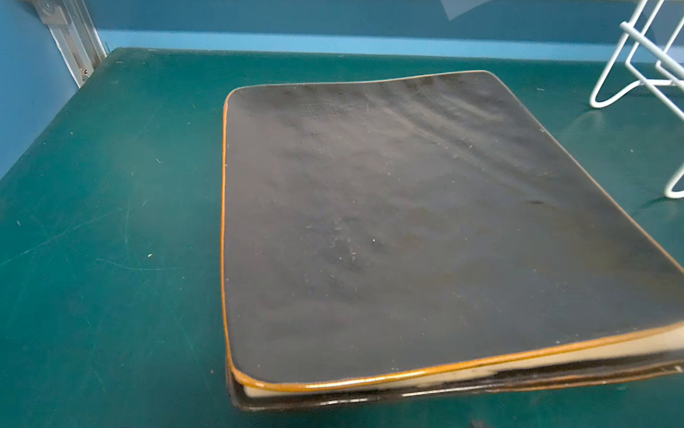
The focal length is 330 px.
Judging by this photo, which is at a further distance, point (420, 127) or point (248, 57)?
point (248, 57)

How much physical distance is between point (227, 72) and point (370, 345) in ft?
0.983

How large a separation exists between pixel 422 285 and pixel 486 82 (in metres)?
0.168

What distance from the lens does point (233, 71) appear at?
1.090 ft

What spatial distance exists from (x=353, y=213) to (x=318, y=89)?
0.109 meters

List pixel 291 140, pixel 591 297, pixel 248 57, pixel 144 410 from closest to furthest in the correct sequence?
pixel 144 410 → pixel 591 297 → pixel 291 140 → pixel 248 57

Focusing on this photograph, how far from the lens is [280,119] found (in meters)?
0.215

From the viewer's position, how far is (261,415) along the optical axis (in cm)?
13.5

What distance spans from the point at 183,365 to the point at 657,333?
200 millimetres

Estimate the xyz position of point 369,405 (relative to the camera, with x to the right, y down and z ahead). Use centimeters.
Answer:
(1.2, 8.3, 14.6)

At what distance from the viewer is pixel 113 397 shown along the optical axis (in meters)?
0.130

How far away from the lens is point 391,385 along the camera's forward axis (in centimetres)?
12.2

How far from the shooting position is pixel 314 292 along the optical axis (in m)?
0.139

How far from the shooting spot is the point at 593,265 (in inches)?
6.54

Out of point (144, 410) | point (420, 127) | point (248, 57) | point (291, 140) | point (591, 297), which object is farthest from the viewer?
point (248, 57)

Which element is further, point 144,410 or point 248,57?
point 248,57

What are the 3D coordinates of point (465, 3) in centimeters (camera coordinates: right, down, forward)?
(11.3, -18.3, 35.4)

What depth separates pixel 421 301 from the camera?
14.3 cm

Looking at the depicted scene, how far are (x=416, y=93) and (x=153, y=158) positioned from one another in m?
0.198

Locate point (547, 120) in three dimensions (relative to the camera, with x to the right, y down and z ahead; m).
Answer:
(0.167, -0.070, 0.309)

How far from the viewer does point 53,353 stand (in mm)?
140

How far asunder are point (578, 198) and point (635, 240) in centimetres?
3.0

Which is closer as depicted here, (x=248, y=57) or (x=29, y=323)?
(x=29, y=323)
